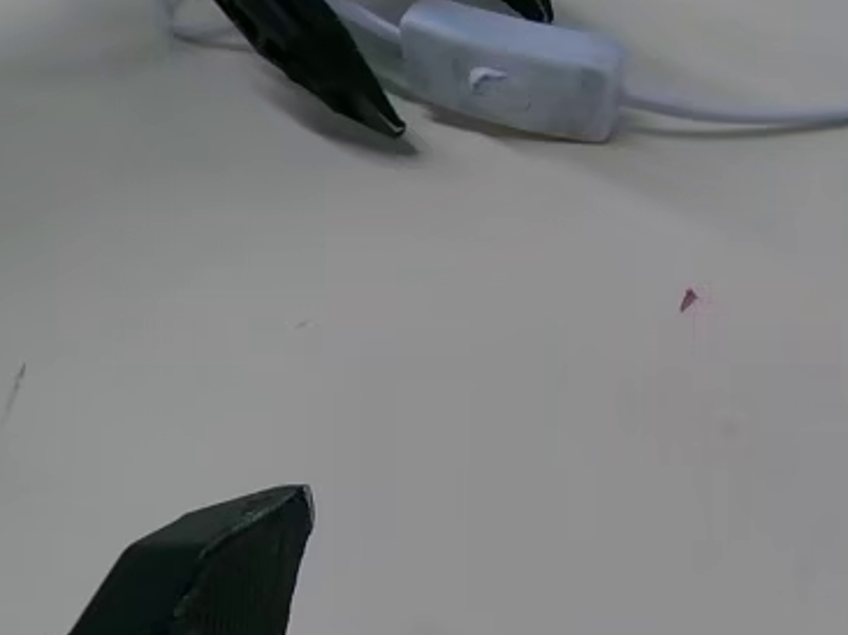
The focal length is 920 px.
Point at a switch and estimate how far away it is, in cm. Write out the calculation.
Pixel: (513, 70)
Endpoints: (403, 46), (619, 95)
Size in the image = sqrt((619 - 403)^2 + (95 - 46)^2) = 221 px
True size ≈ 6.3 cm
Distance = focal length * true size / size in the image = 920 * 6.3 / 221 = 26.2 cm
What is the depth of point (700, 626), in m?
0.162
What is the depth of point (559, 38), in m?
0.242
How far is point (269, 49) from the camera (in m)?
0.252
